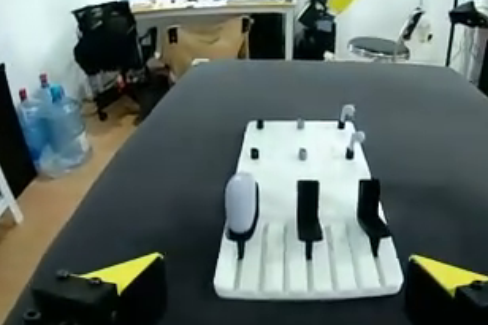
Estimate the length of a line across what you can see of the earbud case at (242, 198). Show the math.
Physical span ≈ 5.9 cm
Edge pixels: (242, 172), (242, 240)
Span in the image = 240 - 172 = 68 px
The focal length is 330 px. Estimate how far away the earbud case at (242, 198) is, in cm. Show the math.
Depth = focal length * physical span / span in the image = 330 * 5.9 / 68 = 28.6 cm
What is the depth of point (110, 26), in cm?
180.0
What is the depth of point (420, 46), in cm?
296.2
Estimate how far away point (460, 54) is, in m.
2.738
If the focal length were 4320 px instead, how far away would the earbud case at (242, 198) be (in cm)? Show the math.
Depth = focal length * physical span / span in the image = 4320 * 5.9 / 68 = 374.8 cm
